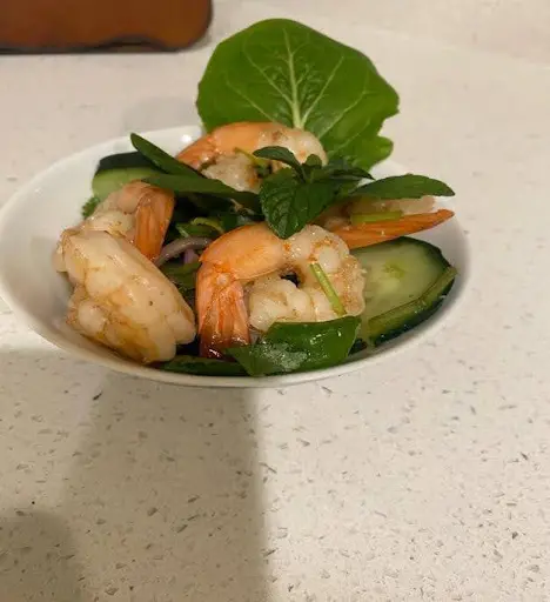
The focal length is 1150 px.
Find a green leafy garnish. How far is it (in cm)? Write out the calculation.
Pixel: (300, 87)
Edges: (210, 59), (394, 113)
Apparent size = sqrt((394 - 210)^2 + (113 - 59)^2) = 192 px
Actual size: about 6.7 cm
Depth = focal length * actual size / apparent size = 1150 * 6.7 / 192 = 40.1 cm
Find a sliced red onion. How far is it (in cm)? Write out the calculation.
Pixel: (181, 248)
Edges: (155, 261), (210, 239)
Apparent size = sqrt((210 - 155)^2 + (261 - 239)^2) = 59 px
Actual size: about 1.8 cm
Depth = focal length * actual size / apparent size = 1150 * 1.8 / 59 = 35.1 cm
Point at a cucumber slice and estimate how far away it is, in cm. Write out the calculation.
Pixel: (401, 286)
Edges: (368, 340), (428, 242)
Apparent size = sqrt((428 - 368)^2 + (340 - 242)^2) = 115 px
Actual size: about 3.4 cm
Depth = focal length * actual size / apparent size = 1150 * 3.4 / 115 = 34.0 cm
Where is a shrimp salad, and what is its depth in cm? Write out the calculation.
Pixel: (252, 249)
Edges: (54, 260), (453, 214)
Apparent size = sqrt((453 - 54)^2 + (260 - 214)^2) = 402 px
Actual size: about 11.7 cm
Depth = focal length * actual size / apparent size = 1150 * 11.7 / 402 = 33.5 cm
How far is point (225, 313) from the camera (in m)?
0.325
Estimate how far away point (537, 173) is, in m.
0.464
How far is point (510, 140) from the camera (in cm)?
49.4
